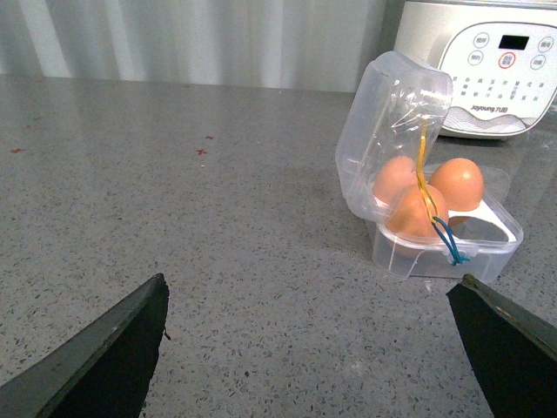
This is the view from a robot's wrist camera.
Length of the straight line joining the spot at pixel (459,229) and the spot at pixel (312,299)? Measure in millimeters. Looks like 137 millimeters.
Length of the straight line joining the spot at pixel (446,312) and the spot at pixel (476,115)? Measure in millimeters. Looks like 344 millimeters.
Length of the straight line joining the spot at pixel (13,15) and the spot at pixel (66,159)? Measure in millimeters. Looks like 502 millimeters.
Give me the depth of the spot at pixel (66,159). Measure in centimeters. The depth is 38.7 centimeters.
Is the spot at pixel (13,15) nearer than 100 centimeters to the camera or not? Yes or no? yes
